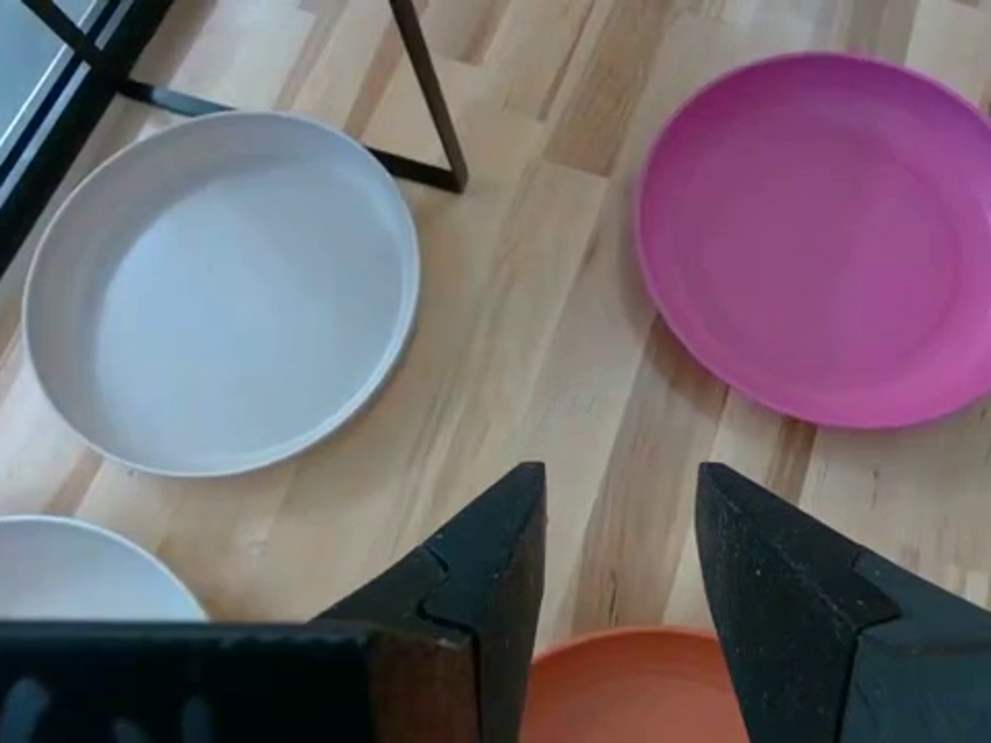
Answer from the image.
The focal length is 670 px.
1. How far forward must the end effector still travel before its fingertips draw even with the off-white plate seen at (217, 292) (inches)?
9 inches
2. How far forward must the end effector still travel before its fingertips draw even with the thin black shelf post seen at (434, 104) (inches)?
8 inches
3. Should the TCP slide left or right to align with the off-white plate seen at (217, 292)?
Left
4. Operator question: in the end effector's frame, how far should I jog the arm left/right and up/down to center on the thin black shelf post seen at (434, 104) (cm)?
Left 7 centimeters, then up 7 centimeters
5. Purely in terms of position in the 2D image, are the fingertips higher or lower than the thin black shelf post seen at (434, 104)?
Lower
